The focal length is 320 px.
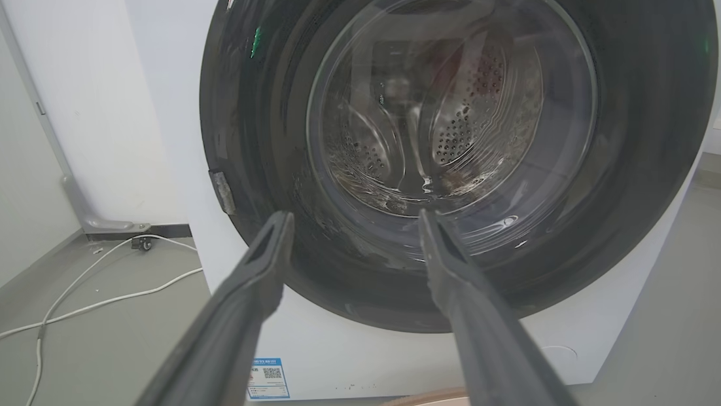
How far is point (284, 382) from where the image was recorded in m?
0.53

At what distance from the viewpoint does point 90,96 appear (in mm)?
859

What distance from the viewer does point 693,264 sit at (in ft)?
2.80

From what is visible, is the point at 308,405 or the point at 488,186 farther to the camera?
the point at 308,405

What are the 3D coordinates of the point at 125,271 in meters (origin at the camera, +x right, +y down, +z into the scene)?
(-0.706, 0.206, 0.952)

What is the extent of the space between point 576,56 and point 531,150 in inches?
4.84

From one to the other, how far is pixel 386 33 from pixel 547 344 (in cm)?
51.1

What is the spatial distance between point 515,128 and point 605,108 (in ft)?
0.31

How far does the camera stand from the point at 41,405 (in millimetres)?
593

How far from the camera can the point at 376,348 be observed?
49.4cm

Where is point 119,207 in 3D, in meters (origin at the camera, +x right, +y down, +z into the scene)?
(-0.786, 0.016, 1.030)

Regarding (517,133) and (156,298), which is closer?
(517,133)

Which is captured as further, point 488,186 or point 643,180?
point 488,186

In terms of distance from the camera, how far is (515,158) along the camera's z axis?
408 mm

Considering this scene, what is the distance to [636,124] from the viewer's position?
0.31 metres

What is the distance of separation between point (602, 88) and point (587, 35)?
0.06 metres

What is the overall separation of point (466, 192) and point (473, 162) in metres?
0.04

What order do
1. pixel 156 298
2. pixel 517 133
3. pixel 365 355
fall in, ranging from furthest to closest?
pixel 156 298
pixel 365 355
pixel 517 133

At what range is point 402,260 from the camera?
41.0 centimetres

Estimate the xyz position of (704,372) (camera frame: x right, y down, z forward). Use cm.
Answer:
(67.5, 33.4, 58.0)

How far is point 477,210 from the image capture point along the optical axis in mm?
433

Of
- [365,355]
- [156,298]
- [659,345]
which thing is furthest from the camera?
[156,298]

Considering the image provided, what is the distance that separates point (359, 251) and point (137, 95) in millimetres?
843
